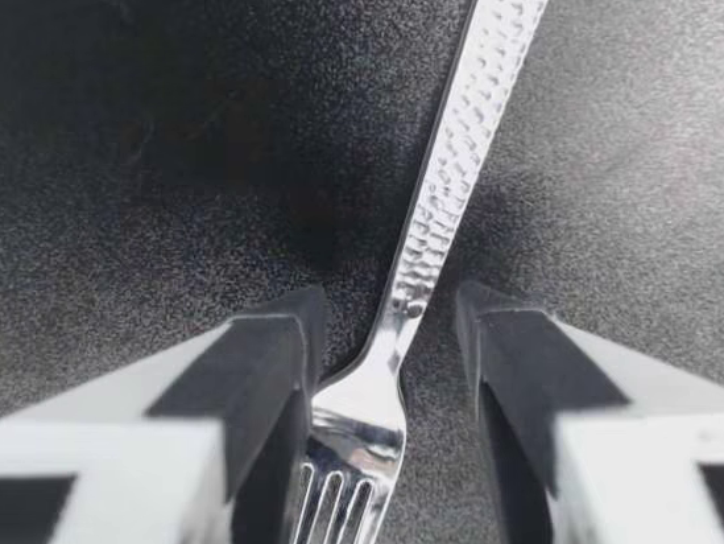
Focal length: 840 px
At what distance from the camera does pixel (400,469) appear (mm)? around 180 millimetres
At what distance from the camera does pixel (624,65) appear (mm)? around 154 millimetres
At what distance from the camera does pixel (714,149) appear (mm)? around 160 millimetres
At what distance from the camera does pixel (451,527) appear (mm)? around 186 millimetres
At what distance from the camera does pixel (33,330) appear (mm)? around 167 millimetres
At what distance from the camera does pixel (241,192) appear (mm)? around 160 millimetres
